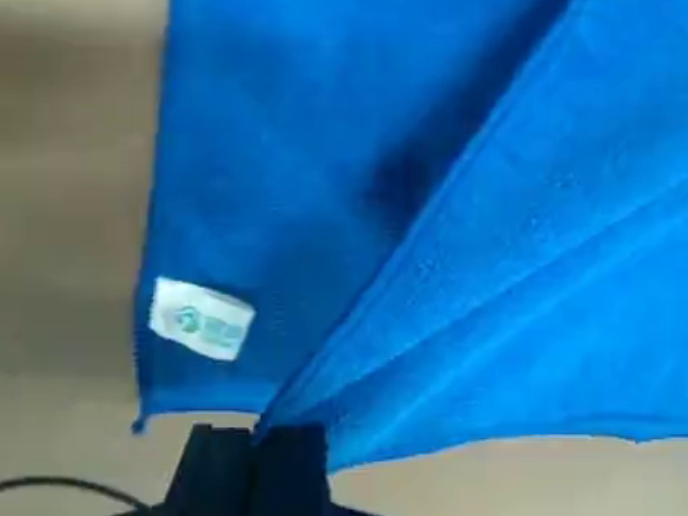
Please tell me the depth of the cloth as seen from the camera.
Approximately 20.3 cm.
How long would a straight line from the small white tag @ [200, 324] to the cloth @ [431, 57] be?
Approximately 11.5 cm.
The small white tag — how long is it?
Approximately 3.5 cm.
